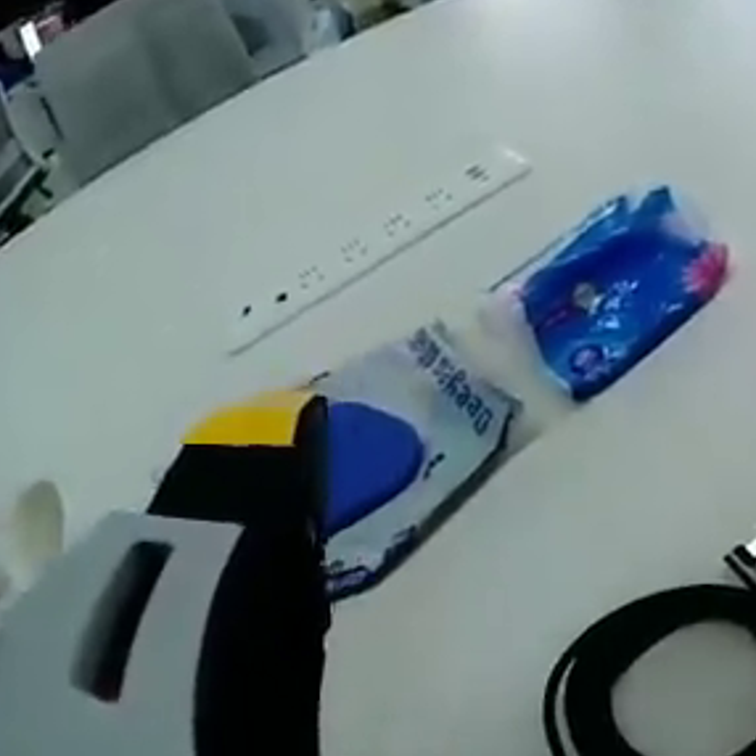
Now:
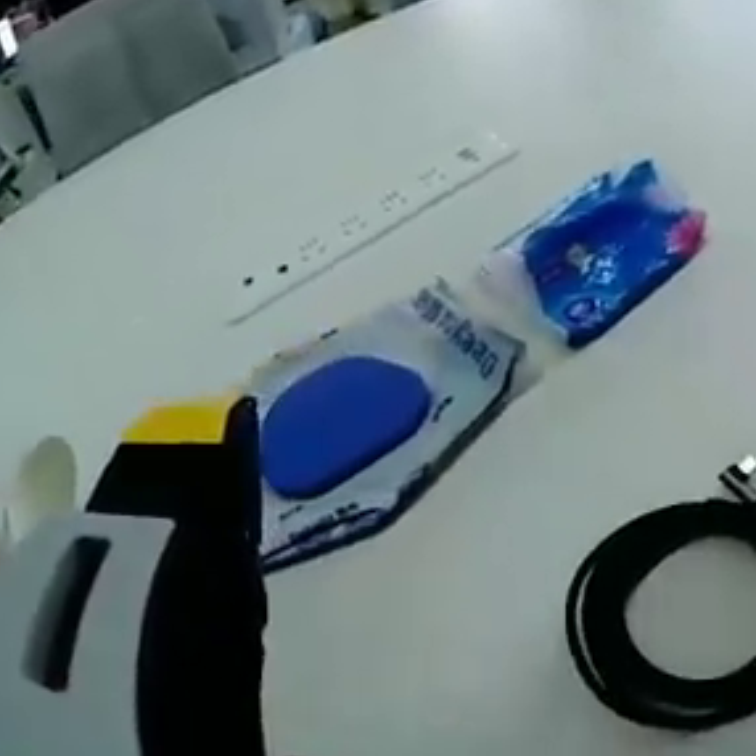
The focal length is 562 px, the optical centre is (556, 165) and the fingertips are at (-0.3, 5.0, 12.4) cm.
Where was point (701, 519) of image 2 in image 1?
[698, 602]
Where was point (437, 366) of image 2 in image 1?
[429, 418]
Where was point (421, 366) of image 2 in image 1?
[413, 417]
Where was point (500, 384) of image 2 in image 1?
[495, 442]
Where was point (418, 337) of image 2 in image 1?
[412, 384]
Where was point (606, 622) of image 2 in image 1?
[588, 709]
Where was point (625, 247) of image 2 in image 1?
[637, 285]
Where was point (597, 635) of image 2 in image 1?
[577, 721]
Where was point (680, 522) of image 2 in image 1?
[675, 605]
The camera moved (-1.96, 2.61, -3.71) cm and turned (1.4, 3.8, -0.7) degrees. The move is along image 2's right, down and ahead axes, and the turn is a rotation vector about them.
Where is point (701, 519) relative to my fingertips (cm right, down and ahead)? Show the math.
In image 1: (698, 602)
Lens distortion: too large to triangulate
Depth by eye ≈ 20.9 cm
Right of the camera ≈ 6.5 cm
Down from the camera ≈ 15.8 cm
Offset = (right, down, depth) - fingertips = (6.5, 15.8, 20.9) - (-0.3, 5.0, 12.4) = (6.8, 10.8, 8.5) cm
Would closing now pinch that exact spot? no
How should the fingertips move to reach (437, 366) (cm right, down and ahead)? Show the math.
In image 1: (429, 418)
Lens distortion: too large to triangulate
Depth by eye ≈ 30.9 cm
Right of the camera ≈ -7.0 cm
Down from the camera ≈ 11.7 cm
Offset = (right, down, depth) - fingertips = (-7.0, 11.7, 30.9) - (-0.3, 5.0, 12.4) = (-6.7, 6.7, 18.5) cm
Would closing now pinch that exact spot? no
